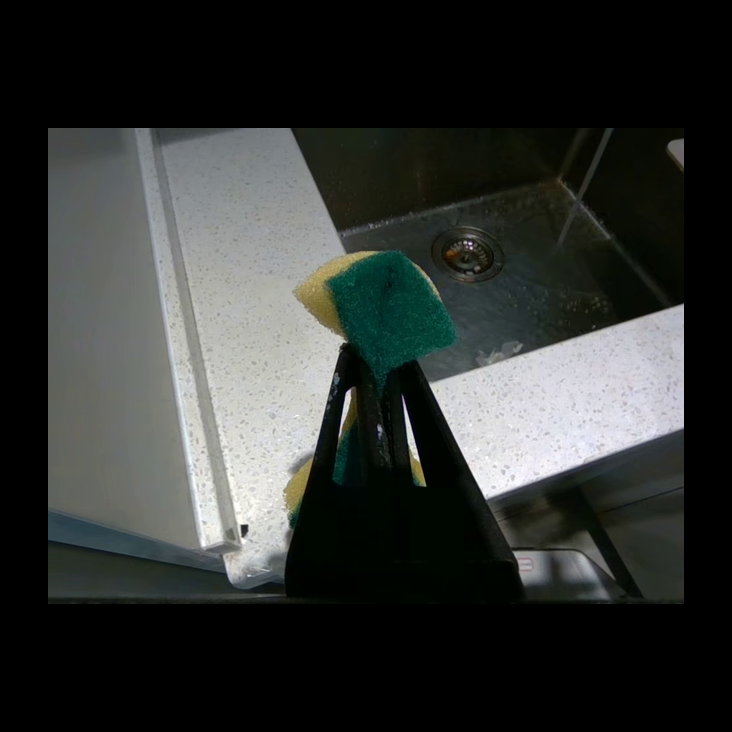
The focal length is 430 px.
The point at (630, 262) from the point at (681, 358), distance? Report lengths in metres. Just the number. 0.390
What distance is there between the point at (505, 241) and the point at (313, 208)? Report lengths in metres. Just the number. 0.415
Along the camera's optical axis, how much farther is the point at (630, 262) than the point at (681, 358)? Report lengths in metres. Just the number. 0.325
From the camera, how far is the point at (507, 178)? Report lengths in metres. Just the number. 0.743
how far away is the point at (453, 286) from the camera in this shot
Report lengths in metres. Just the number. 0.664
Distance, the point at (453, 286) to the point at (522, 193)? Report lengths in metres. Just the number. 0.242
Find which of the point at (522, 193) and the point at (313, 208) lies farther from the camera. point at (522, 193)
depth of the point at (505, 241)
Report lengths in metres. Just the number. 0.710
